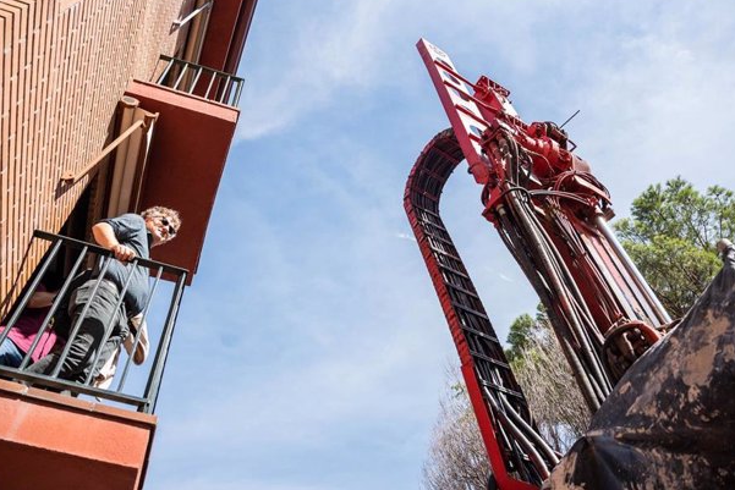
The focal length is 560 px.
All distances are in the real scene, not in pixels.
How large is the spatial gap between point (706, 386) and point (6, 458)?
97.3 inches

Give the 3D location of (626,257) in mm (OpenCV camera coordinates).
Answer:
(2698, 127, 5923)

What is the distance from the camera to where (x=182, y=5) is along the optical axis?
23.3 feet

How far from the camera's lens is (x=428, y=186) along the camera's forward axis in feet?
29.9

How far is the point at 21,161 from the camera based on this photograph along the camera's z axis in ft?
9.36

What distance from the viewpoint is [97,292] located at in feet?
10.1

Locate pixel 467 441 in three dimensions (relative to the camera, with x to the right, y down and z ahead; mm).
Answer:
(2230, 4388, 12569)

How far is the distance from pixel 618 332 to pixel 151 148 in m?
4.20

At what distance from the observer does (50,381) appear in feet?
7.87

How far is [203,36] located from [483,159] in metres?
4.70

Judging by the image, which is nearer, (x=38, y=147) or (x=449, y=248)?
(x=38, y=147)

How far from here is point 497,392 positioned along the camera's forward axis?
19.1 ft

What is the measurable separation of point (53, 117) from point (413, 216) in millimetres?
5700

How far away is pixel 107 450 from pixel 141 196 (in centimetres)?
371

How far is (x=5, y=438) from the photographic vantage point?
2.10m

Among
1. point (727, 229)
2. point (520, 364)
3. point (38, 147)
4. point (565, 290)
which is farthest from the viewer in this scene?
point (520, 364)

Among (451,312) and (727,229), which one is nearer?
(451,312)

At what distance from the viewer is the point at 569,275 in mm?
4803

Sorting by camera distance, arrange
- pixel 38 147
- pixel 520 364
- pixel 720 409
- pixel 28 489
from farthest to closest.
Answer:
1. pixel 520 364
2. pixel 38 147
3. pixel 28 489
4. pixel 720 409

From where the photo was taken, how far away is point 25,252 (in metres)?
3.22

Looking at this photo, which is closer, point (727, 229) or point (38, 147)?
point (38, 147)

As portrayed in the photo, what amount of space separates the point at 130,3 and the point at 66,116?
143cm

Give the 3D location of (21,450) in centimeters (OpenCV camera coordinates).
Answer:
(-134, 79, 213)
